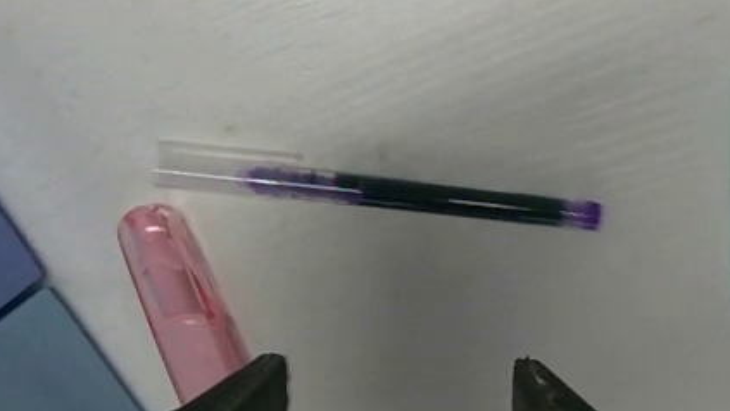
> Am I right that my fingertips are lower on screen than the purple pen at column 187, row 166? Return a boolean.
True
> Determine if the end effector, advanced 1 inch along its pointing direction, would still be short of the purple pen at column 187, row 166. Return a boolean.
True
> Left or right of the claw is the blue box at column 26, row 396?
Left
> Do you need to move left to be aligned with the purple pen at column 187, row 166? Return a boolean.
True
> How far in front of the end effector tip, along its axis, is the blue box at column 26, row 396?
Approximately 1 inch
